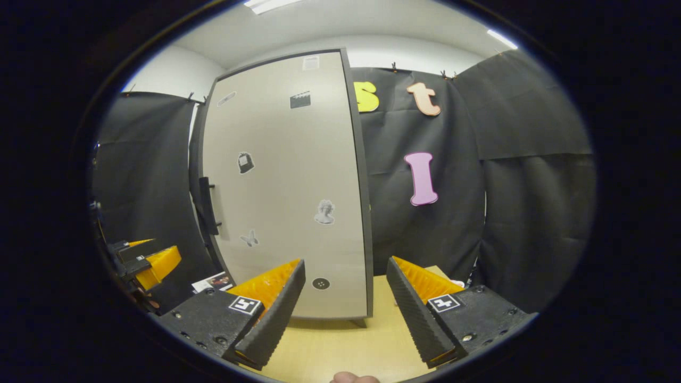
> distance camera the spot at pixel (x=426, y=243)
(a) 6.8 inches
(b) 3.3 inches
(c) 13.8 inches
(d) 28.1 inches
(d) 28.1 inches
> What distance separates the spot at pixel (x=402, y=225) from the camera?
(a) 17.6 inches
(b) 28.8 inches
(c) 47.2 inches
(b) 28.8 inches
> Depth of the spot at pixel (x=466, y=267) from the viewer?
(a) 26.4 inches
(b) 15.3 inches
(a) 26.4 inches
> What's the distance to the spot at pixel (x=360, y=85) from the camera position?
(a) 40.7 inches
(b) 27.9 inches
(b) 27.9 inches
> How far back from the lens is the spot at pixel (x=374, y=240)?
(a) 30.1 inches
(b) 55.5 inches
(a) 30.1 inches
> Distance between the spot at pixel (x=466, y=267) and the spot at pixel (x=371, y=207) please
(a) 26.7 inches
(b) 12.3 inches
(a) 26.7 inches
